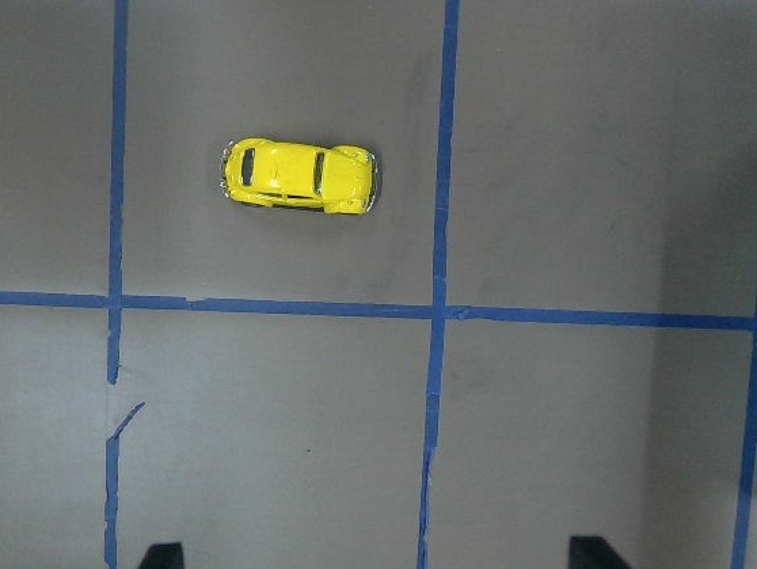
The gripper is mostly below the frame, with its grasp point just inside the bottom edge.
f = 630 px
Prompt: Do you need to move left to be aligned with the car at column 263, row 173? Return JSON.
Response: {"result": true}

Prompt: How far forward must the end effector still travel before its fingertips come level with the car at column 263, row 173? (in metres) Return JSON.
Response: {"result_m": 0.290}

